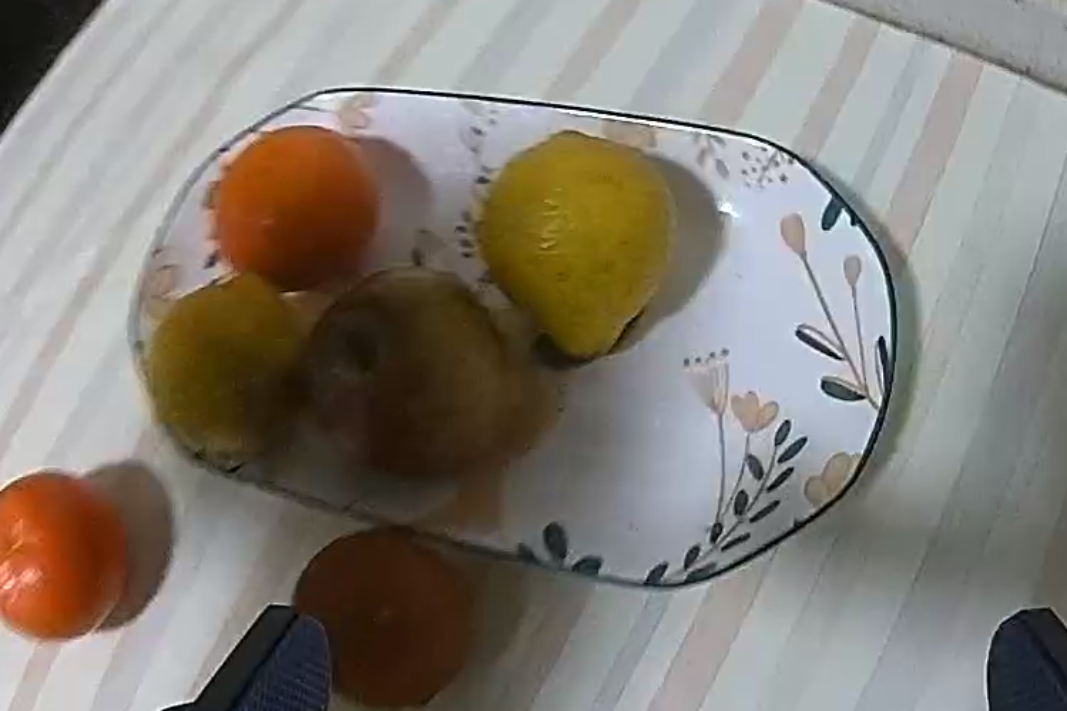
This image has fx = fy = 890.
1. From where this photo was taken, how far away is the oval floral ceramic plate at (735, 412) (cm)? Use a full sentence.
The oval floral ceramic plate at (735, 412) appears at a camera distance of 28.3 cm.
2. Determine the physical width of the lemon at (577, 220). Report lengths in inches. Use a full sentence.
The lemon at (577, 220) is roughly 2.4 in across.
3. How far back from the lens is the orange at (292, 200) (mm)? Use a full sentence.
Along the camera's viewing axis, the orange at (292, 200) is 274 mm out.
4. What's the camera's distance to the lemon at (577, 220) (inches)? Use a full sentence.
The camera is separated from the lemon at (577, 220) by 9.8 in.
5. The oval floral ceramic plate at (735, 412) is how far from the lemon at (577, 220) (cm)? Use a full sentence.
The distance separating the lemon at (577, 220) and the oval floral ceramic plate at (735, 412) is roughly 8.1 cm.
